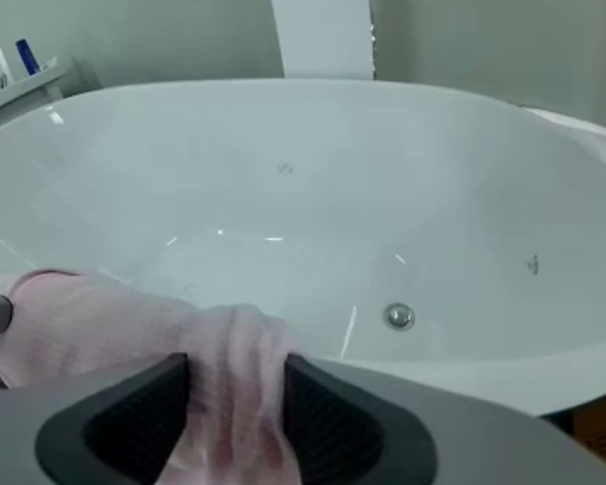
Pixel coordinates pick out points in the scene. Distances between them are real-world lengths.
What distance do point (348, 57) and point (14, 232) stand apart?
94.9 centimetres

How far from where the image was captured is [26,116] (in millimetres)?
415

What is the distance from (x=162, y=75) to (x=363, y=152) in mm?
732

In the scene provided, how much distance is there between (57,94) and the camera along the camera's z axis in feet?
1.93

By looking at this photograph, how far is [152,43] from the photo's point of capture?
2.043 ft

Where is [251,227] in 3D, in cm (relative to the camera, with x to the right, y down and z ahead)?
(-15.1, -4.5, 74.5)

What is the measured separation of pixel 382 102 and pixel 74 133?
2.795 feet

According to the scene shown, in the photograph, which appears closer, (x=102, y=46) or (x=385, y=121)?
(x=385, y=121)

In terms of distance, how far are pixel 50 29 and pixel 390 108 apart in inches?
53.74

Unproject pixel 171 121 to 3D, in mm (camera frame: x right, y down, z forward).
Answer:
(-347, -336, 594)

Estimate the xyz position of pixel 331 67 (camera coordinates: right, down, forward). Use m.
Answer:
(0.082, -0.393, 0.526)

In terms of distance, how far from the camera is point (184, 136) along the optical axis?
2.011 ft

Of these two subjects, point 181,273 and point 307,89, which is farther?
point 181,273

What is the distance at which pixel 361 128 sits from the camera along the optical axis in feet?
1.84

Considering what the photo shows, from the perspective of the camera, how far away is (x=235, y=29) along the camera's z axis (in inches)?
23.28

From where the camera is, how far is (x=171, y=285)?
2.180 feet

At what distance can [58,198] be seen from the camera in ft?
1.70

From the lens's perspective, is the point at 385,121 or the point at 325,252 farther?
the point at 325,252

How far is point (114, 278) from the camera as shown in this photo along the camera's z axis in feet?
2.09

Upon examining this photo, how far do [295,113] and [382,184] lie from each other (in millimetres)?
266

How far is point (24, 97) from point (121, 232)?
629mm
